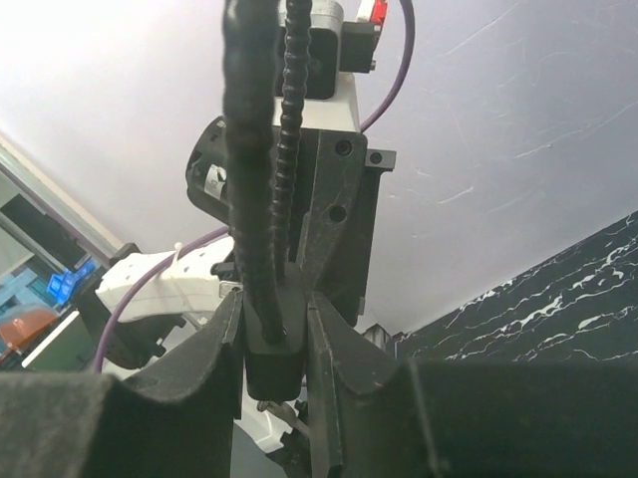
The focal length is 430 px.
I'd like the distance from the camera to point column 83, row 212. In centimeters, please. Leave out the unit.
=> 80.5
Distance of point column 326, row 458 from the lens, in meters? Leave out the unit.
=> 0.089
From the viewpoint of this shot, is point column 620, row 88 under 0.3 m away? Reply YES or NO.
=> NO
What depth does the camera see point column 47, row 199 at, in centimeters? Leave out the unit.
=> 76.7
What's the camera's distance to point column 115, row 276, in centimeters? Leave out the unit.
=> 43.4
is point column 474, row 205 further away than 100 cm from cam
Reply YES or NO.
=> NO
